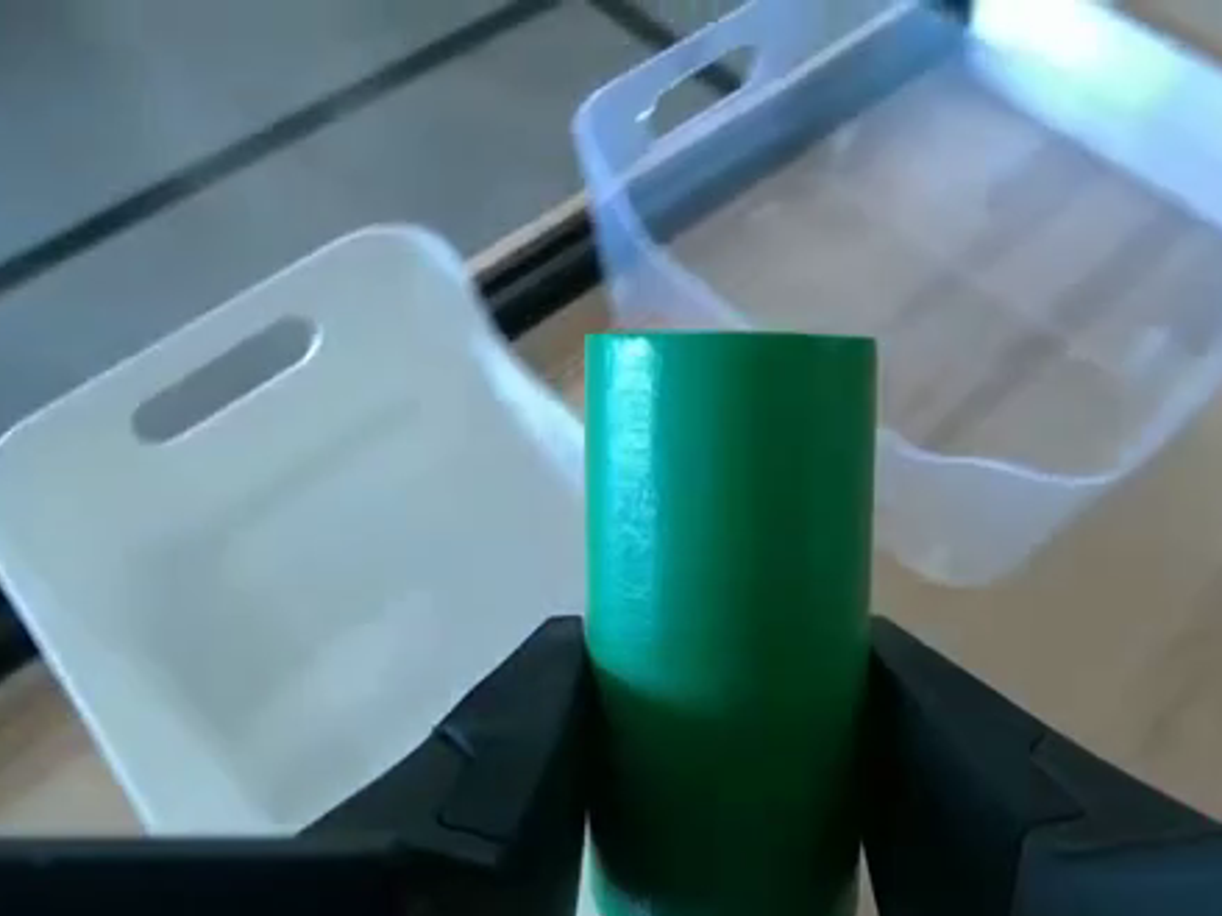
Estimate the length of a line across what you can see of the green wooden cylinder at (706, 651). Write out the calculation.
True size ≈ 2.7 cm
Endpoints: (591, 651), (867, 651)
Apparent size = 867 − 591 = 276 px
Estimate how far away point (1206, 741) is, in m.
0.260
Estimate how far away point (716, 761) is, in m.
0.083
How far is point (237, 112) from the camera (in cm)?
168.4
